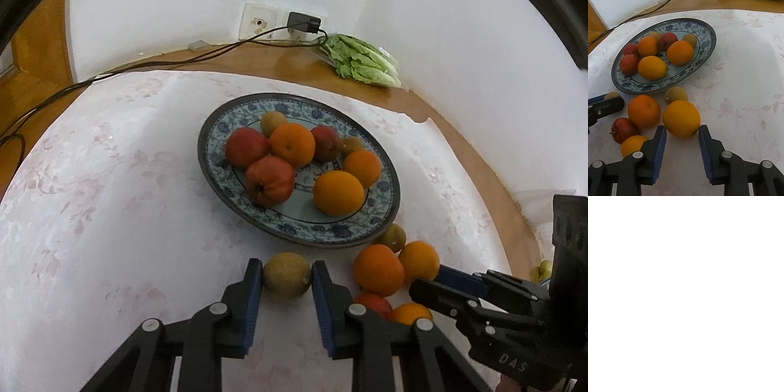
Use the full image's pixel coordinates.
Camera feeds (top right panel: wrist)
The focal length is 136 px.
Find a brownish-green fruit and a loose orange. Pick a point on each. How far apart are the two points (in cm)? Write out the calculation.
Brownish-green fruit: pixel (675, 95), depth ≈ 14.0 cm
Loose orange: pixel (681, 118), depth ≈ 11.4 cm
Offset in the image plane ≈ 2.1 cm
Depth offset = 14.0 - 11.4 = 2.6 cm
Total distance = √(offset in the image plane² + depth offset²) = √(2.1² + 2.6²) = 3.3 cm
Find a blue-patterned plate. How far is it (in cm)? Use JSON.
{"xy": [705, 52], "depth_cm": 17.4}
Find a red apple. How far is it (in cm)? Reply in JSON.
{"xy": [624, 129], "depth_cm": 12.7}
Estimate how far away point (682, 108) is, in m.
0.117
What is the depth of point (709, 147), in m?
0.085
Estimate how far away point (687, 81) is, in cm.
17.1
